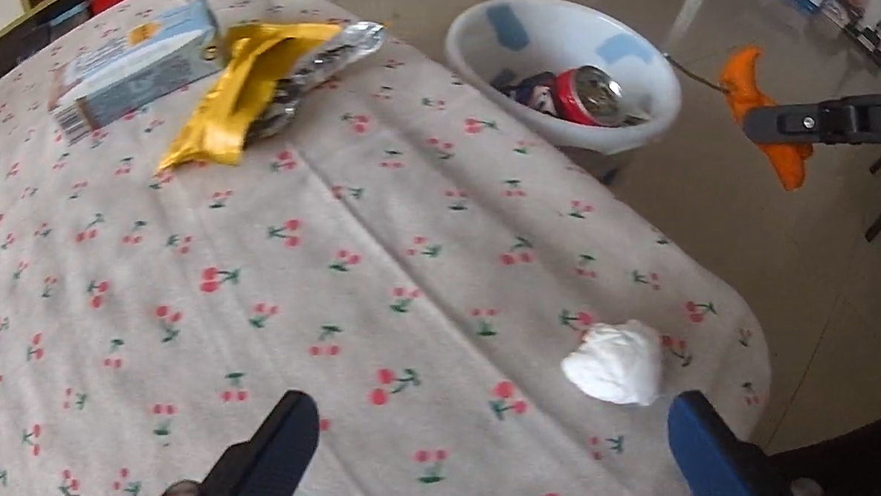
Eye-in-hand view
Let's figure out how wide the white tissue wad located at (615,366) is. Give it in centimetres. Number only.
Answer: 3.6
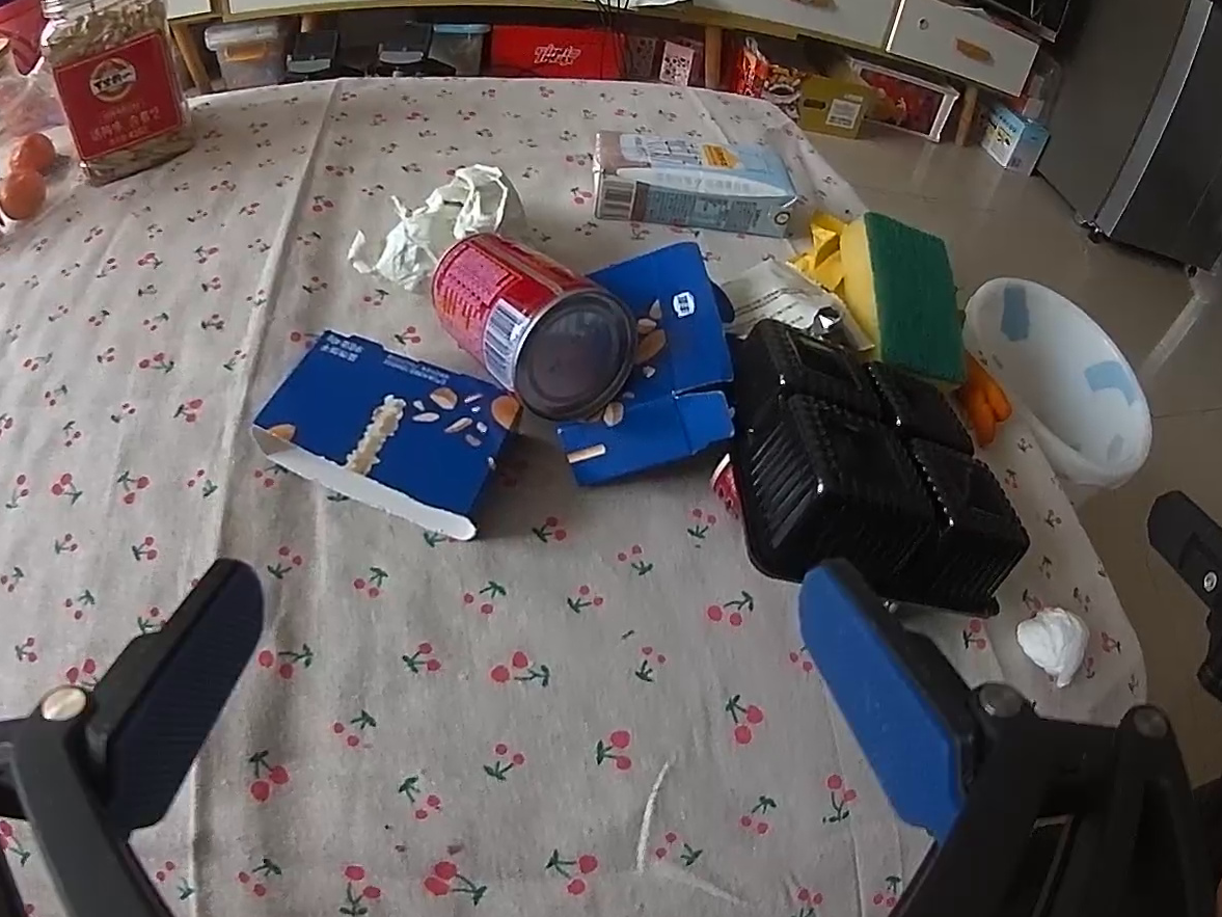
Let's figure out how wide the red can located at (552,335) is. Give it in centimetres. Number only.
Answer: 4.7
